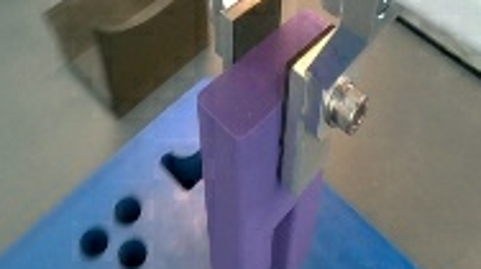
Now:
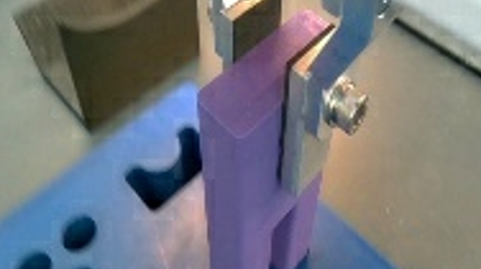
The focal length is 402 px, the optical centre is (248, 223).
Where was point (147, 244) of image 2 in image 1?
[182, 218]
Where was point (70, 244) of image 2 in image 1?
[121, 219]
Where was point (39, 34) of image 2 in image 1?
[67, 30]
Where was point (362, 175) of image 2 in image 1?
[353, 154]
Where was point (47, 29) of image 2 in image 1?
[74, 25]
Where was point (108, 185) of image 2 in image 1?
[147, 170]
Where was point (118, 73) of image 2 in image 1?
[142, 67]
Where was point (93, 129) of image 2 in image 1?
[120, 117]
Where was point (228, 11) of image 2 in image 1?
moved
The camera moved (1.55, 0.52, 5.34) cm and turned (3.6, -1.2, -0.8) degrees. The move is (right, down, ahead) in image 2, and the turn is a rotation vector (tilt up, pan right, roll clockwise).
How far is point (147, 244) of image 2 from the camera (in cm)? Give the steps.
Same point in image 1: (182, 218)
Lens distortion: small
Corrected for the turn = (182, 218) rotated by (-3.6, 1.2, 0.8) degrees = (190, 242)
Parallax in x = 190 - 147 = 43 px
Pixels from centre = 190 - 248 = -58 px
Depth = (focal length * move right - pixels from centre * move ahead) / parallax = (402 * 1.55 - (-58) * 5.34) / 43 = (623.1 - (-309.72)) / 43 = 932.82 / 43 = 21.7 cm
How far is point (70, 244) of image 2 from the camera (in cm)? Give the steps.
Same point in image 1: (121, 219)
Lens distortion: small
Corrected for the turn = (121, 219) rotated by (-3.6, 1.2, 0.8) degrees = (130, 243)
Parallax in x = 130 - 70 = 60 px
Pixels from centre = 130 - 248 = -118 px
Depth = (focal length * move right - pixels from centre * move ahead) / parallax = (402 * 1.55 - (-118) * 5.34) / 60 = (623.1 - (-630.12)) / 60 = 1253.22 / 60 = 20.9 cm
